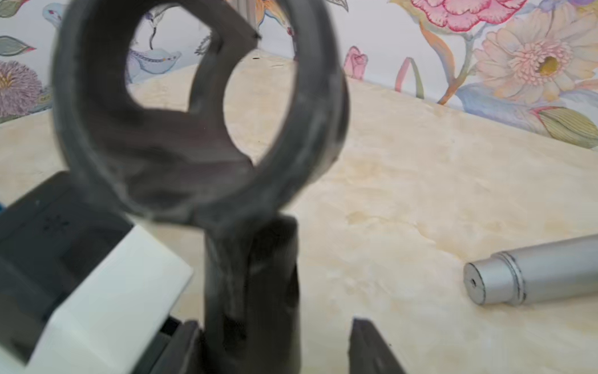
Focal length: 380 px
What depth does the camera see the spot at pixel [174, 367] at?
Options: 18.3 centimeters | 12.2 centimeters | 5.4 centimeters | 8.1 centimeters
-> 8.1 centimeters
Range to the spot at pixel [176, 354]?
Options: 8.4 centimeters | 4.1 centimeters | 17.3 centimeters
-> 8.4 centimeters
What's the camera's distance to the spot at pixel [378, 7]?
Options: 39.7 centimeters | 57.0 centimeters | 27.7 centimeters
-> 57.0 centimeters
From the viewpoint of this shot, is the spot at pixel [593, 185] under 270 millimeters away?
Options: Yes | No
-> No
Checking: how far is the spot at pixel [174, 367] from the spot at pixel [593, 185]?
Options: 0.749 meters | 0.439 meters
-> 0.439 meters
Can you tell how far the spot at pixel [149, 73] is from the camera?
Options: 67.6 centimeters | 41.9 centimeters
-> 67.6 centimeters
